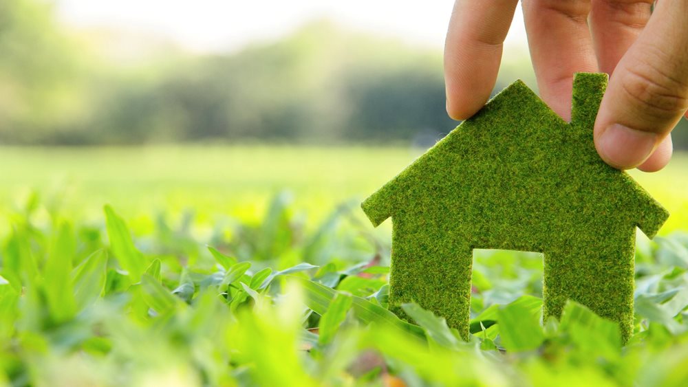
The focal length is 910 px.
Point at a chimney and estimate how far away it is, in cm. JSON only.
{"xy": [587, 99], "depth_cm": 23.5}
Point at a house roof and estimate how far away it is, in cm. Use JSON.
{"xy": [520, 170], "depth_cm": 23.2}
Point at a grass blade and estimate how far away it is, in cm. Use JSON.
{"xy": [124, 245], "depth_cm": 25.1}
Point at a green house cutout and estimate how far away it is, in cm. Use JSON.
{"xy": [518, 209], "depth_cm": 23.1}
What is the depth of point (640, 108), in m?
0.229
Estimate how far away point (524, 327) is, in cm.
19.3
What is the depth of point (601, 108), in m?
0.231
